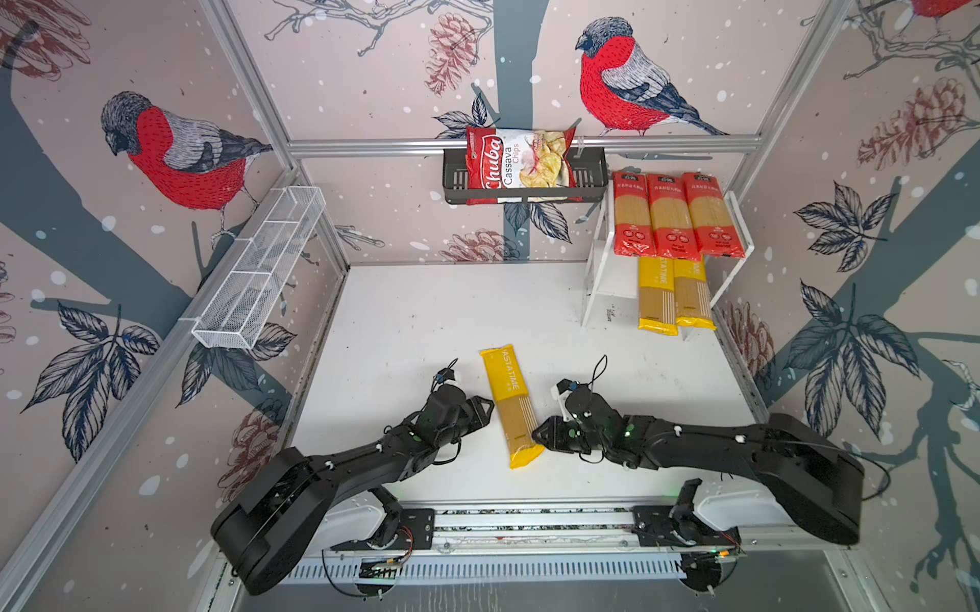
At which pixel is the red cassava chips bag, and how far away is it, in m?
(533, 158), 0.886 m
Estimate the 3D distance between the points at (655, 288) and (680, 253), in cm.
17.3
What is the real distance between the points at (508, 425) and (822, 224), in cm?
79.9
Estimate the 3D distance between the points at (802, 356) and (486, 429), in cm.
73.7
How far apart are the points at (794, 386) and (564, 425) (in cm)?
56.7
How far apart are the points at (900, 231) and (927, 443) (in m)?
0.346
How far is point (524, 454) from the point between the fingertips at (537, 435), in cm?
4.9
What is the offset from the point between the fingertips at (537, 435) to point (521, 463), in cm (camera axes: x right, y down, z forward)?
-3.6, 5.8, -1.4
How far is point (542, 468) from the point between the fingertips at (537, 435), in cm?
7.2
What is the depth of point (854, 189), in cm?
70.1
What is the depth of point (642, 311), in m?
0.885
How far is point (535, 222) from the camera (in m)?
1.181
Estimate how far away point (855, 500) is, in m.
0.432
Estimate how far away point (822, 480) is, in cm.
45.0
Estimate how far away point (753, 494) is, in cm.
53.1
